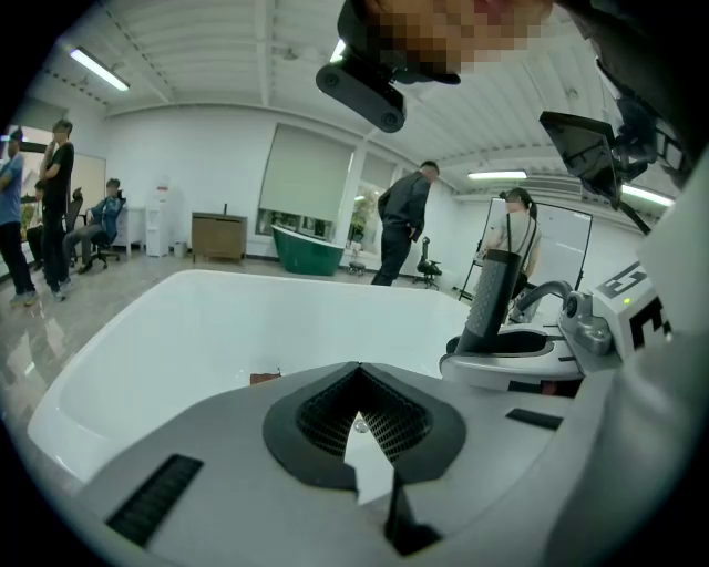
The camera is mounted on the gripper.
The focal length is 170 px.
camera proximity the spot at (236, 224) vs the spot at (410, 134): the spot at (236, 224)
depth of the spot at (219, 322): 0.5 m
depth reading for the spot at (458, 244): 4.2 m
the spot at (263, 145)–the spot at (458, 244) distance: 5.0 m
the spot at (234, 290) depth (from camera): 0.5 m
